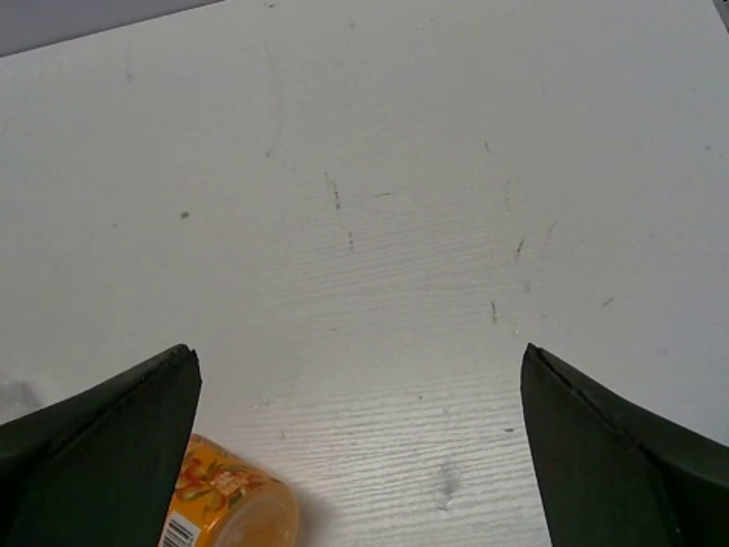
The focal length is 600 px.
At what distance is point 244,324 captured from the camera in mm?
380

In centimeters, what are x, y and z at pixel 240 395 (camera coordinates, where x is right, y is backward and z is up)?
(-7.4, -35.9, -7.3)

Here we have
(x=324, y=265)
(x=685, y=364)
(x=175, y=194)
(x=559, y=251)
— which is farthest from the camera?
(x=175, y=194)

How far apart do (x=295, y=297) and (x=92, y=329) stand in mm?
143

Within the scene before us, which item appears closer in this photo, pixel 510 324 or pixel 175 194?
pixel 510 324

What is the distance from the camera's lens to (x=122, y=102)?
50.1 cm

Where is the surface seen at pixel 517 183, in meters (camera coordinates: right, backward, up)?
(0.098, -0.381, 0.057)

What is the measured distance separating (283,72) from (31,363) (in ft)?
0.910

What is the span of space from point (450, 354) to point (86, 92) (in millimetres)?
387

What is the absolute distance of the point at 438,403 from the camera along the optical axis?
0.329 m

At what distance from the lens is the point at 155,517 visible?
122 millimetres

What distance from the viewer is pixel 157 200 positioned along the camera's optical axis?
1.457 feet

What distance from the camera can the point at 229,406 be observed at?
358 millimetres

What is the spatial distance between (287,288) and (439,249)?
99 mm

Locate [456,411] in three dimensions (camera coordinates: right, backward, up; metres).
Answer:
(0.050, -0.325, -0.075)

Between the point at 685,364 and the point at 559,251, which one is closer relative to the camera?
the point at 685,364

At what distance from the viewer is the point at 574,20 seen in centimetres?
43.1

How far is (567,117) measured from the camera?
1.297 feet

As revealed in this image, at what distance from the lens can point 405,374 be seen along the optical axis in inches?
13.43

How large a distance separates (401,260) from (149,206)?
7.70 inches

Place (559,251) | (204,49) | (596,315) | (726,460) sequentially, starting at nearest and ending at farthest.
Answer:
(726,460) → (596,315) → (559,251) → (204,49)

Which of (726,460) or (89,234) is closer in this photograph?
(726,460)

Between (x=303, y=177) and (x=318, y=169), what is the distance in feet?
0.039
